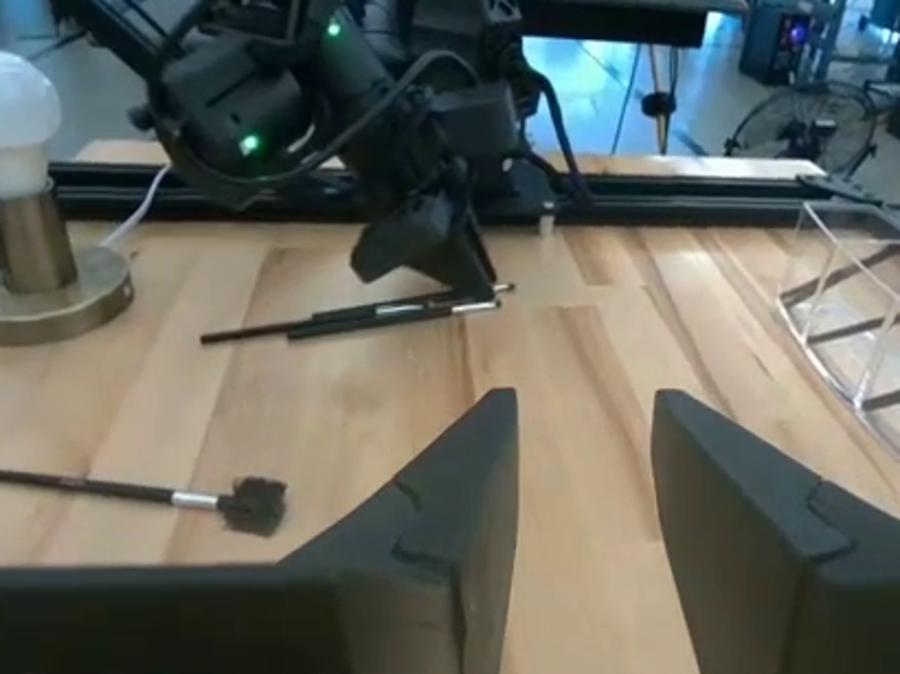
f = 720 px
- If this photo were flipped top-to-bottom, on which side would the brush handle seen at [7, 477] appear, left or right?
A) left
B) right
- A
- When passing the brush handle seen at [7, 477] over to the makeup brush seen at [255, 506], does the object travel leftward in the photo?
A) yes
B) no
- B
